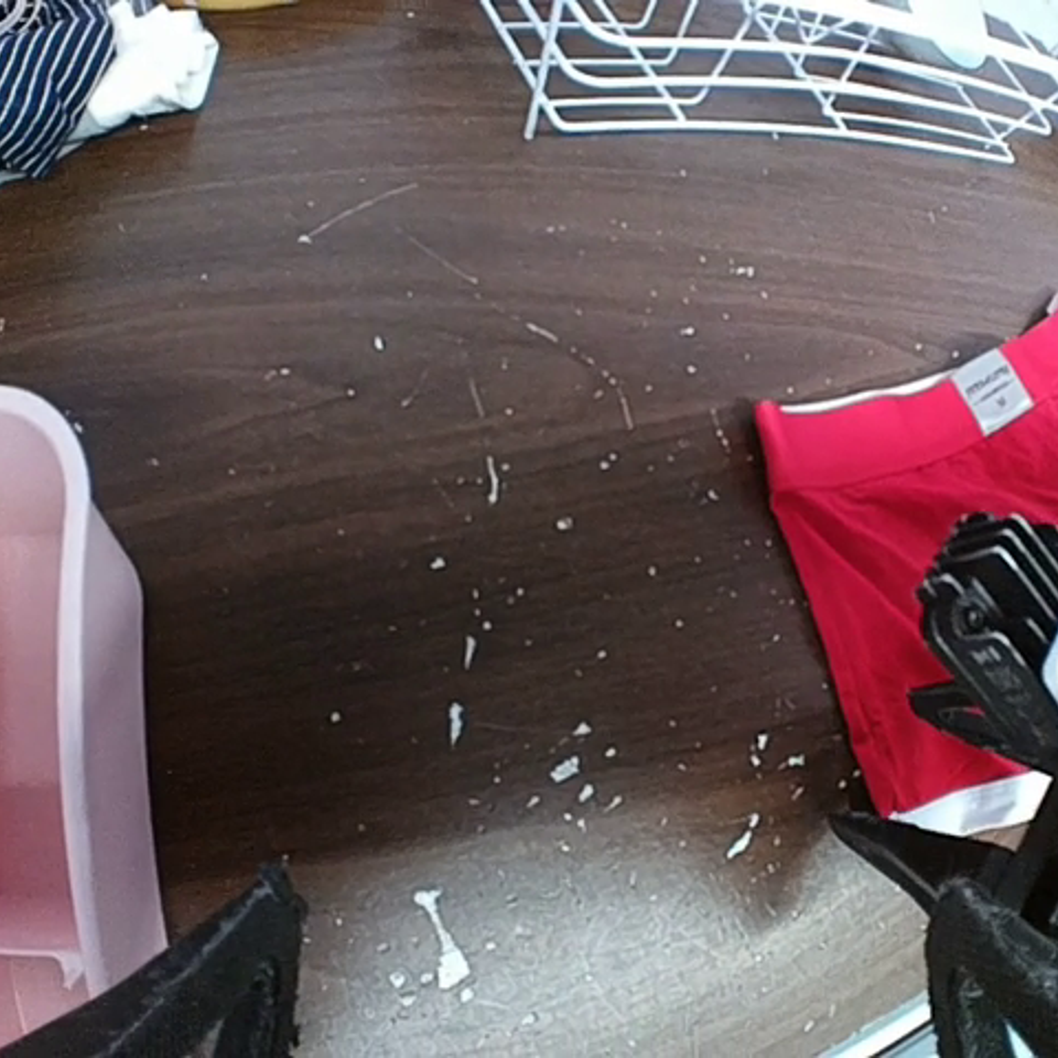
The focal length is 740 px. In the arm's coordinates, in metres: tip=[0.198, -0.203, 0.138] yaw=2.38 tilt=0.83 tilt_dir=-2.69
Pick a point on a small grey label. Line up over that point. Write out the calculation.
Small grey label: pixel (992, 391)
Going straight down, the gripper lands at: (466, 853)
Gap right in the image ≈ 0.247 m
Gap up in the image ≈ 0.206 m
Image right, in the arm's axes = (cos(yaw), sin(yaw)) = (cos(2.38), sin(2.38)) = (-0.724, 0.690)
Image up, in the arm's axes = (-sin(yaw), cos(yaw)) = (-0.690, -0.724)
Move = gap right × image right + gap up × image up = 0.247 × (-0.724, 0.690) + 0.206 × (-0.690, -0.724) = (-0.321, 0.021) m
Goal = tip + move = (0.198, -0.203) + (-0.321, 0.021) = (-0.123, -0.182) m
Distance to move = √((-0.321)² + 0.021²) = 0.322 m
Already lined up (within 0.02 m)? 0.322 ≥ 0.02, so no
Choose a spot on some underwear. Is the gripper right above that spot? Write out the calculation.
Underwear: pixel (1037, 430)
Going straight down, the gripper lands at: (466, 853)
Gap right in the image ≈ 0.280 m
Gap up in the image ≈ 0.191 m
Image right, in the arm's axes = (cos(yaw), sin(yaw)) = (cos(2.38), sin(2.38)) = (-0.724, 0.690)
Image up, in the arm's axes = (-sin(yaw), cos(yaw)) = (-0.690, -0.724)
Move = gap right × image right + gap up × image up = 0.280 × (-0.724, 0.690) + 0.191 × (-0.690, -0.724) = (-0.335, 0.055) m
Goal = tip + move = (0.198, -0.203) + (-0.335, 0.055) = (-0.137, -0.148) m
Distance to move = √((-0.335)² + 0.055²) = 0.339 m
Lined up (within 0.02 m)? 0.339 ≥ 0.02, so no
